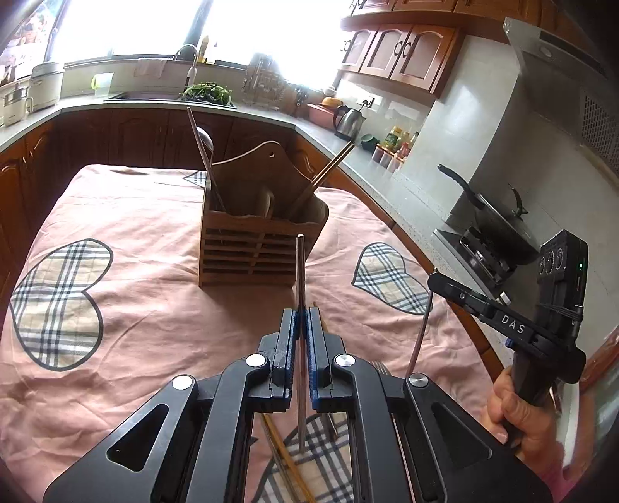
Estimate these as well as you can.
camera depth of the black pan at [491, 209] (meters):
0.52
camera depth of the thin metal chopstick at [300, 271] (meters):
0.14
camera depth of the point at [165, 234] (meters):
0.34
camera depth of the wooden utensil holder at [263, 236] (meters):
0.27
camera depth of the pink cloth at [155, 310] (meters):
0.24
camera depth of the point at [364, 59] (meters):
1.05
